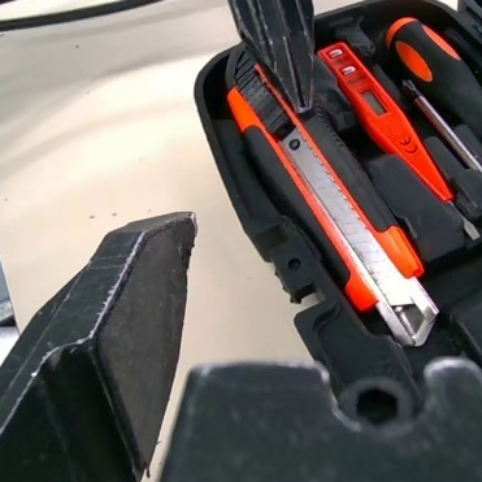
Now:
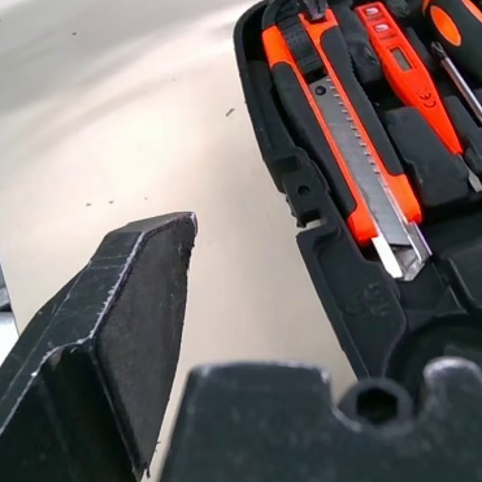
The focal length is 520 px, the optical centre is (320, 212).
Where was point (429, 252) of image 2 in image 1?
[435, 310]
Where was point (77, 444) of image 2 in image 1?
on the gripper
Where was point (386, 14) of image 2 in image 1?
[351, 55]
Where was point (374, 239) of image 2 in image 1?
[376, 304]
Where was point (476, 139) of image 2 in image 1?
[464, 182]
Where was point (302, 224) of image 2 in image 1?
[296, 300]
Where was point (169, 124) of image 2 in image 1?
[134, 195]
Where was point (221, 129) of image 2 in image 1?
[191, 195]
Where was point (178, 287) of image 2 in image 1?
on the gripper
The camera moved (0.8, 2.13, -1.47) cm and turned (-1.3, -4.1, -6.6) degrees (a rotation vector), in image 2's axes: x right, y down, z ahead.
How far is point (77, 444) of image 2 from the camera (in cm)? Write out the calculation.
Same point in image 1: it moves with the camera, so can't triangulate
Estimated depth ≈ 6.1 cm
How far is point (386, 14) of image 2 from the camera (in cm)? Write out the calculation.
Same point in image 1: (351, 55)
Lens distortion: small
Without the rotation = (351, 55) rotated by (1.3, 4.1, 6.6) degrees = (408, 48)
Shift in y = 48 − 14 = 34 px
Pixels from centre = 48 − 212 = -164 px
Depth = (focal length × move down − pixels from centre × move ahead) / shift = (520 × 2.13 − (-164) × (-1.47)) / 34 = (1107.6 − 241.08) / 34 = 866.52 / 34 = 25.5 cm
